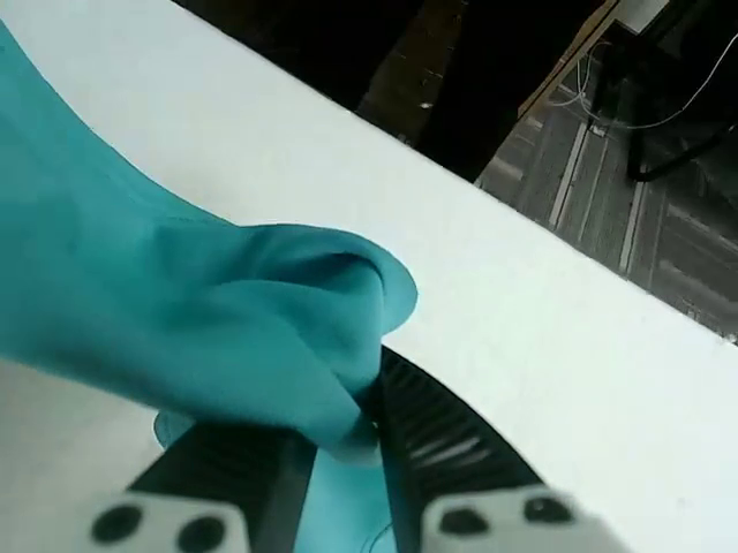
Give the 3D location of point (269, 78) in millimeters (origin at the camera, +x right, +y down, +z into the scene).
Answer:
(-91, -163, 428)

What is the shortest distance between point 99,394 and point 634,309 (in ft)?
1.320

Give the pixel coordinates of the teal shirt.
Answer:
(196, 310)

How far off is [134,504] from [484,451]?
0.058 meters

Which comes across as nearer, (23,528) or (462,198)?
(23,528)

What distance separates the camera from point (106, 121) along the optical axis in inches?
14.38

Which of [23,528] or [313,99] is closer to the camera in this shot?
[23,528]

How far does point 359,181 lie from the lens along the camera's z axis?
0.411 meters

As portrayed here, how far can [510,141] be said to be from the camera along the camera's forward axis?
1457 mm

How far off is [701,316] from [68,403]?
152.5 centimetres

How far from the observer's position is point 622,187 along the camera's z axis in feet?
4.989

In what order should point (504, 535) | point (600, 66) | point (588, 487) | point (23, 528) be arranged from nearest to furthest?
point (504, 535) < point (23, 528) < point (588, 487) < point (600, 66)

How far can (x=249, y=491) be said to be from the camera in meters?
0.083

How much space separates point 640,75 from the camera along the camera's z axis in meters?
1.780

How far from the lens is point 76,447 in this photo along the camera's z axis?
27.8cm

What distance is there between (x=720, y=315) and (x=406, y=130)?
99.2cm

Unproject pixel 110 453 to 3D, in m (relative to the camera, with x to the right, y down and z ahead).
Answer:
(-0.146, 0.095, 0.282)

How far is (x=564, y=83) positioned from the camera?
5.401 ft
